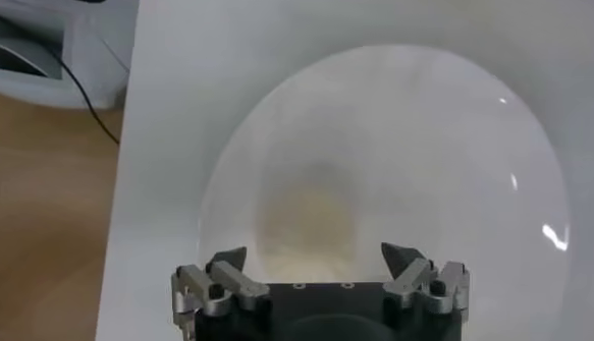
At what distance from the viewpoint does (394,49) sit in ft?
0.879

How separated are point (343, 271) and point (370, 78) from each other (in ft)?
0.522

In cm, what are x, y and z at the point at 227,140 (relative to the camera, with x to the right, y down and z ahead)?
(-5.4, -2.3, 26.5)

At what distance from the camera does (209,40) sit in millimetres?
260

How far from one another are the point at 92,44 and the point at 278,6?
63.9cm

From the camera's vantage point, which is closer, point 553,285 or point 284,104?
point 284,104

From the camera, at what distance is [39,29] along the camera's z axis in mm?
720

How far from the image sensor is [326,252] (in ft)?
0.908

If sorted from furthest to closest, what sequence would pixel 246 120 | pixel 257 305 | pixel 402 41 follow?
pixel 402 41, pixel 246 120, pixel 257 305

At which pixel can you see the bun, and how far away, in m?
[308, 221], 0.273 m

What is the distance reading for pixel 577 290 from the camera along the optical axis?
0.320m

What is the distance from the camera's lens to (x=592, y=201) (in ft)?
1.043

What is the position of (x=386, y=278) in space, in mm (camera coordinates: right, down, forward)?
(77, 93, 285)

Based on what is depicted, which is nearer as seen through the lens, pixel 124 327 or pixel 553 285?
pixel 124 327

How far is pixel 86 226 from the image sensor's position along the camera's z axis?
3.136 ft

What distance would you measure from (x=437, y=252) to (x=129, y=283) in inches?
10.02

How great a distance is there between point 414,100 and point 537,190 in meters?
0.136

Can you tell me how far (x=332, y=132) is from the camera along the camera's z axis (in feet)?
0.885
